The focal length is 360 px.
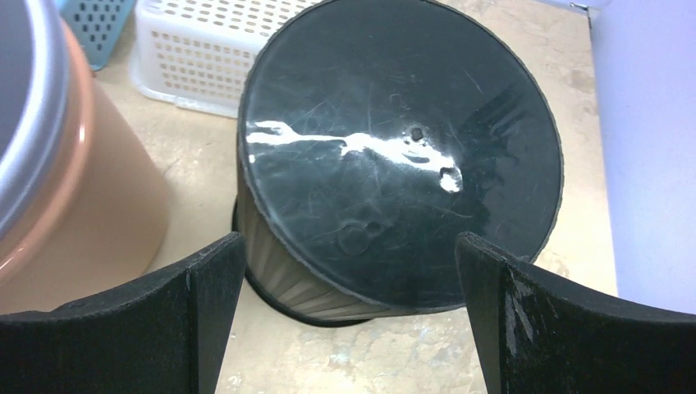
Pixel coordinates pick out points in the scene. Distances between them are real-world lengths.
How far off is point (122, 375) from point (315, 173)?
0.372 feet

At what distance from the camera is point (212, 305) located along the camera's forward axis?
11.4 centimetres

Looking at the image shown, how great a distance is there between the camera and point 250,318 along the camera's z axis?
1.304 ft

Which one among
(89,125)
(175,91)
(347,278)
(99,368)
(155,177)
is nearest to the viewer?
(99,368)

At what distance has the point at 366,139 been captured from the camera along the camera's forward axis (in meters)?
0.181

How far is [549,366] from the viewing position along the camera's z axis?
0.080 metres

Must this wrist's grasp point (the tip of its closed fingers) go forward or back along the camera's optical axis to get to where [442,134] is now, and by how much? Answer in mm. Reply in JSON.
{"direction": "forward", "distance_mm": 42}

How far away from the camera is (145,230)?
325 millimetres

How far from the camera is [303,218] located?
161 mm

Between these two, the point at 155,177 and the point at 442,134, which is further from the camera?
the point at 155,177

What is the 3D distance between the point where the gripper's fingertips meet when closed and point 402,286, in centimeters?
3.5

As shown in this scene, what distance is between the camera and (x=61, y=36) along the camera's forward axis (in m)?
0.162

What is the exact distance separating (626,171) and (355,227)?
1.934ft

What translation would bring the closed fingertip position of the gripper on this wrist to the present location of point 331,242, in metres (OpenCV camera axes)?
(-0.009, 0.003, 0.012)

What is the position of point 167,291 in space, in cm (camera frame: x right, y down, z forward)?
(-4.6, 2.2, 8.7)

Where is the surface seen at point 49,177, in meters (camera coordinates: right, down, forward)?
(-0.142, -0.012, 0.164)

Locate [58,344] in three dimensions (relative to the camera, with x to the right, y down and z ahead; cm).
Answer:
(-4.7, 2.2, 5.5)

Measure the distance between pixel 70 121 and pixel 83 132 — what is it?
13 millimetres

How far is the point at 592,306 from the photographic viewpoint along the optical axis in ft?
0.239

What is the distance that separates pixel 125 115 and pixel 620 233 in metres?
0.713

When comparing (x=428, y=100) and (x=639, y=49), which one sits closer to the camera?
(x=428, y=100)

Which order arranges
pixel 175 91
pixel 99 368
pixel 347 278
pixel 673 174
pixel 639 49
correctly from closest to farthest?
pixel 99 368 < pixel 347 278 < pixel 175 91 < pixel 673 174 < pixel 639 49

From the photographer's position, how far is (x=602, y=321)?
2.45 inches

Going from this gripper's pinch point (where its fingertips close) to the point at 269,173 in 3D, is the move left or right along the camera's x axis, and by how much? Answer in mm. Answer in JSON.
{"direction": "left", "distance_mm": 37}

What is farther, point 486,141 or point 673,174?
point 673,174

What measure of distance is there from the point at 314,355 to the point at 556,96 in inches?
21.63

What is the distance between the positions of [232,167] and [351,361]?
0.886 ft
